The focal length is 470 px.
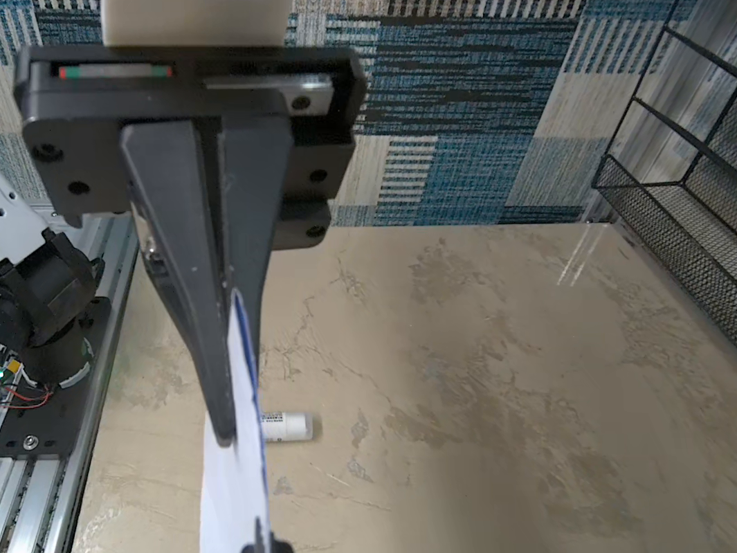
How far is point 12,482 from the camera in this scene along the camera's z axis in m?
0.35

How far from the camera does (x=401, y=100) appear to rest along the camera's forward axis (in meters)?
0.69

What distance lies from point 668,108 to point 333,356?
575mm

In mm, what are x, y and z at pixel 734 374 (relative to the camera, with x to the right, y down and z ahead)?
(390, 105, 612)

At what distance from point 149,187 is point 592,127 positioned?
2.574 ft

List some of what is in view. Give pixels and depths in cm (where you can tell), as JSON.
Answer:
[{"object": "letter", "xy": [229, 511]}, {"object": "white glue stick", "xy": [288, 425], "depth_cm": 42.1}]

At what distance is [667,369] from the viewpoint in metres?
0.60

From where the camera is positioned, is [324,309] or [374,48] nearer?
[324,309]

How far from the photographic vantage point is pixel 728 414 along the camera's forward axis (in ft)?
1.84

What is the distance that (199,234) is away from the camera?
11.5 cm

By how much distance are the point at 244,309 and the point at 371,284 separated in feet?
1.65

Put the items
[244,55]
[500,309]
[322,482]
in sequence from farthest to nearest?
[500,309]
[322,482]
[244,55]

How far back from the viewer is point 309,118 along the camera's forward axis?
5.94 inches

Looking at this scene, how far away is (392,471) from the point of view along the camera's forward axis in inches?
17.11

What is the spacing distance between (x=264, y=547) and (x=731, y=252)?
74.3cm

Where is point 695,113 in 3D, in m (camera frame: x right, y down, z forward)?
(0.407, -0.194, 0.733)

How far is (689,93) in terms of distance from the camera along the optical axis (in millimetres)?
740

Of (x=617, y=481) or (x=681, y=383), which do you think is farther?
(x=681, y=383)
